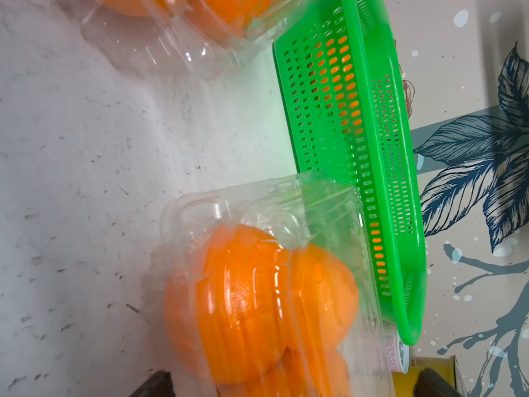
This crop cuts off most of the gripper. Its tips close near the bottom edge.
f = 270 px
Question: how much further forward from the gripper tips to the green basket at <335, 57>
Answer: The green basket at <335, 57>: 22 cm.

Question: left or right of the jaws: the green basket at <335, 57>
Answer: Hmm, right.

